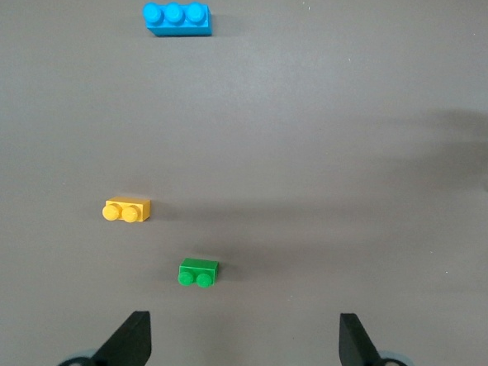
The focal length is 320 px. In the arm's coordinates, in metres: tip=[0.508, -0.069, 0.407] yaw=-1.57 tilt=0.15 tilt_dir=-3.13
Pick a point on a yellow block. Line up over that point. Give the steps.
Yellow block: at (120, 207)
Where the gripper would land: (260, 179)
Gap right in the picture ≈ -0.235 m
Gap up in the picture ≈ -0.037 m
Picture right, in the arm's axes = (cos(yaw), sin(yaw)) = (cos(-1.57), sin(-1.57)) = (0.001, -1.000)
Picture up, in the arm's axes = (-sin(yaw), cos(yaw)) = (1.000, 0.001)
Move = gap right * picture right + gap up * picture up = -0.235 * (0.001, -1.000) + (-0.037) * (1.000, 0.001) = (-0.037, 0.235) m
Target = tip + move = (0.508, -0.069) + (-0.037, 0.235) = (0.471, 0.166) m
Distance to move = sqrt((-0.037)^2 + 0.235^2) = 0.238 m
Lined up before moving (within 0.02 m)? 0.238 >= 0.02, so no
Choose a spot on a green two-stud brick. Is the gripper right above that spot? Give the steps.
Green two-stud brick: at (201, 273)
Where the gripper would land: (260, 179)
Gap right in the picture ≈ -0.107 m
Gap up in the picture ≈ -0.158 m
Picture right, in the arm's axes = (cos(yaw), sin(yaw)) = (cos(-1.57), sin(-1.57)) = (0.001, -1.000)
Picture up, in the arm's axes = (-sin(yaw), cos(yaw)) = (1.000, 0.001)
Move = gap right * picture right + gap up * picture up = -0.107 * (0.001, -1.000) + (-0.158) * (1.000, 0.001) = (-0.158, 0.107) m
Target = tip + move = (0.508, -0.069) + (-0.158, 0.107) = (0.350, 0.038) m
Distance to move = sqrt((-0.158)^2 + 0.107^2) = 0.191 m
Lined up (within 0.02 m)? 0.191 >= 0.02, so no
